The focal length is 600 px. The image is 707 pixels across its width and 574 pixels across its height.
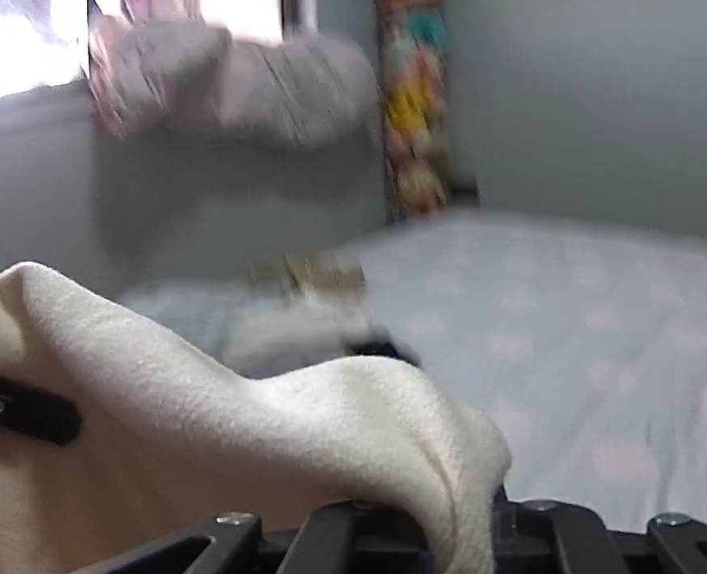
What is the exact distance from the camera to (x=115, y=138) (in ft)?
5.517

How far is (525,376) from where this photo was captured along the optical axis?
0.763 m

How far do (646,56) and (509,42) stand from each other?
55.4 centimetres

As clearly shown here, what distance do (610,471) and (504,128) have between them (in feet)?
6.454

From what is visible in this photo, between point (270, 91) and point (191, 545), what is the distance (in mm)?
1982

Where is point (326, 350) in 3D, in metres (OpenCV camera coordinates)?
(-0.035, 0.079, 0.772)

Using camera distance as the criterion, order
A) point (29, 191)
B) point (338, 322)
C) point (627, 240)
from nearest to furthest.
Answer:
point (338, 322) < point (627, 240) < point (29, 191)

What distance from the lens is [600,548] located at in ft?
0.246

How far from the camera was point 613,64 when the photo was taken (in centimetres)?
192.8

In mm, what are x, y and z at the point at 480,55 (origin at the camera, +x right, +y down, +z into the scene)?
(481, -938, 2289)

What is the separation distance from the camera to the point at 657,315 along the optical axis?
90.3 cm

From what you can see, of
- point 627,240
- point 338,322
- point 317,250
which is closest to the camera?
point 338,322

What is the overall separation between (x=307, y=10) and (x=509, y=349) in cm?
181.3

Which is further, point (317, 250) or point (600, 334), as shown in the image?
point (317, 250)

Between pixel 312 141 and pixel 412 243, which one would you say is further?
pixel 312 141

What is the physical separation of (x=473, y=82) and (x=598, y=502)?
2.117 meters

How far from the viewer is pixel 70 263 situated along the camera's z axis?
5.388 feet

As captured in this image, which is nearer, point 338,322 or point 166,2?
point 338,322

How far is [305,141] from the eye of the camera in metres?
2.081

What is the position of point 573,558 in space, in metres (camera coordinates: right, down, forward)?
(0.029, 0.037, 0.073)

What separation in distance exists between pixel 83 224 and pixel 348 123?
100.4cm

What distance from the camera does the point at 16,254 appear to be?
4.968ft

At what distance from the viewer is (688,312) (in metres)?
0.899
